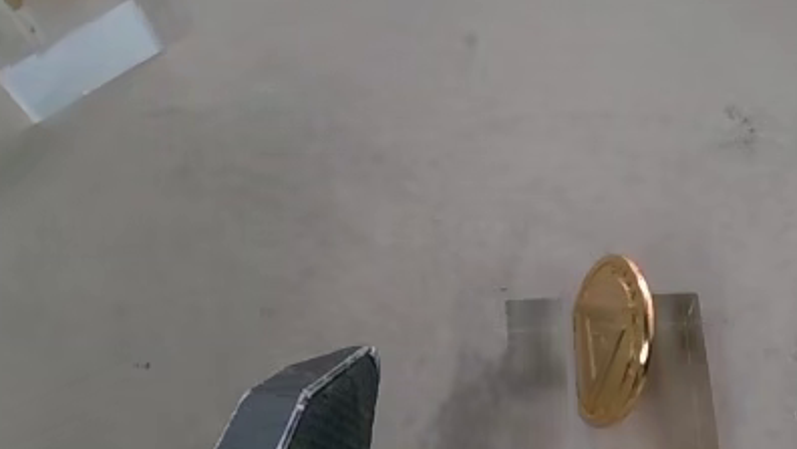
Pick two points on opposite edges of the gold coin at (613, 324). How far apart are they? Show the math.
Real size ≈ 2.7 cm
Endpoints: (613, 256), (613, 421)
Size in the image = 421 − 256 = 165 px
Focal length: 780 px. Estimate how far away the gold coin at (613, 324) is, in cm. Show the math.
Depth = focal length × real size / size in the image = 780 × 2.7 / 165 = 12.8 cm
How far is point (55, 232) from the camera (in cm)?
14.8
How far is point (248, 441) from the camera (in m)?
0.07
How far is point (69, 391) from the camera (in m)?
0.13
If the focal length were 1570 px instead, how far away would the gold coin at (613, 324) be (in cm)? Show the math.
Depth = focal length × real size / size in the image = 1570 × 2.7 / 165 = 25.7 cm
